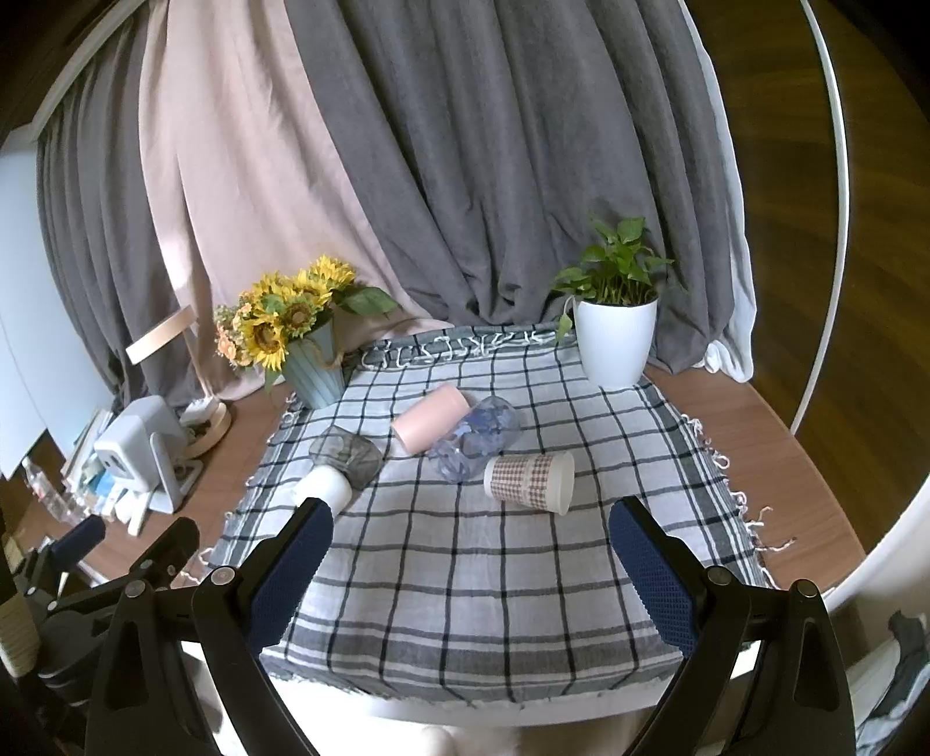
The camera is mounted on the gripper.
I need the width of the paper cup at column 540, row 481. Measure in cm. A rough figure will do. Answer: 6 centimetres
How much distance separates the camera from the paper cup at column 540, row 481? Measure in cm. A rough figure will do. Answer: 37 centimetres
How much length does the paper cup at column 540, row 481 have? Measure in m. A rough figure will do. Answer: 0.10 metres
